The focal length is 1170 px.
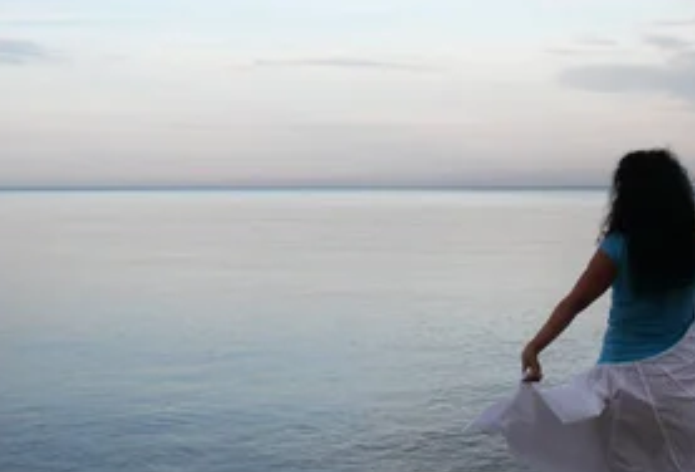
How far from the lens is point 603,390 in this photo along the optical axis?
6.32 metres

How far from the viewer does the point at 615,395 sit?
248 inches

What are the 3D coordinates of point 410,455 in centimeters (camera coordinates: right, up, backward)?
(109, -381, -2038)

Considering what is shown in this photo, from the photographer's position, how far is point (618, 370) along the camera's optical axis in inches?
249

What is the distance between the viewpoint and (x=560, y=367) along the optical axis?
28380 mm

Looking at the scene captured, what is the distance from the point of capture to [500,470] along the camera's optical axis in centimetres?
1853

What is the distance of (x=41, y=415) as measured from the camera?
25.1 meters

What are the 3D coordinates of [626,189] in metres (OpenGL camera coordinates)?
(1.52, 0.25, -6.36)

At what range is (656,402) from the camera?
627cm

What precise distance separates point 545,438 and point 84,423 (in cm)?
1907

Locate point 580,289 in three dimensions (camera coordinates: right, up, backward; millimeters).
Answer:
(1278, -296, -6389)

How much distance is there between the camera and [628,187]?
636cm

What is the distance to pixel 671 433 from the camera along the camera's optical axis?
20.7 feet
